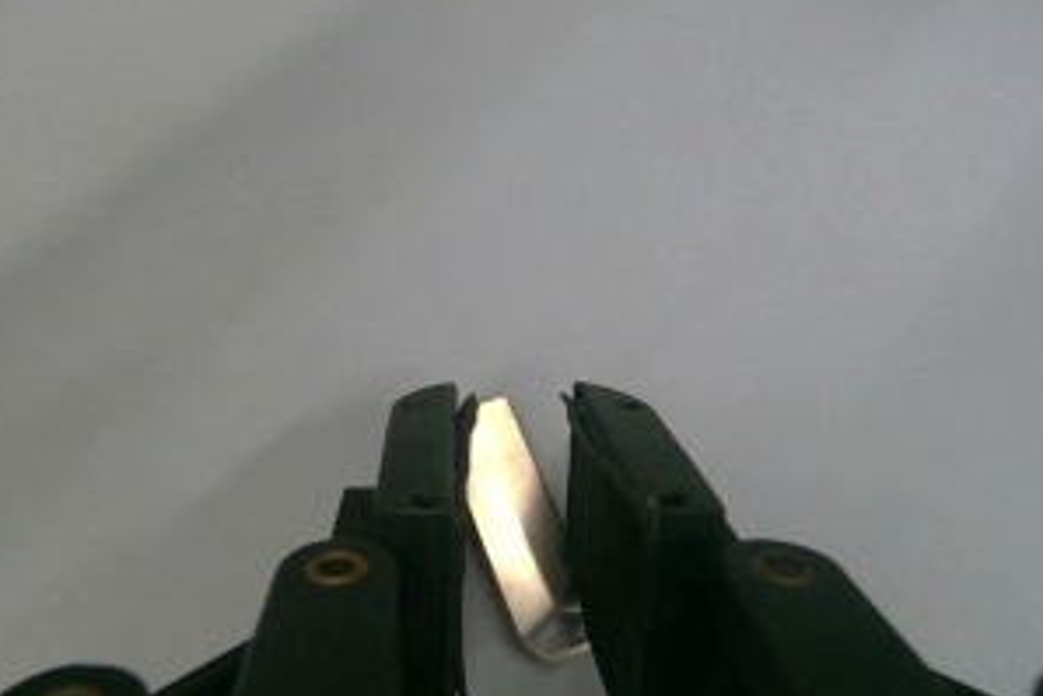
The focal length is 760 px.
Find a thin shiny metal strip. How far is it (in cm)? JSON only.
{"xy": [512, 508], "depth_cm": 9.3}
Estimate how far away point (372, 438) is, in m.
0.114
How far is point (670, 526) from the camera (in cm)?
7.1
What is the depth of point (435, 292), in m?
0.124
